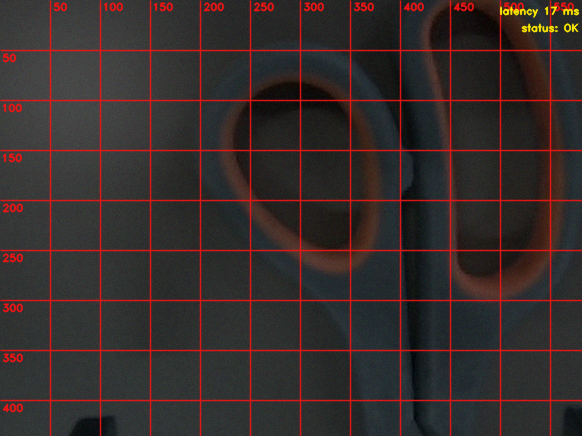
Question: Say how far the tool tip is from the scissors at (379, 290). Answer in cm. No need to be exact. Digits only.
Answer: 3

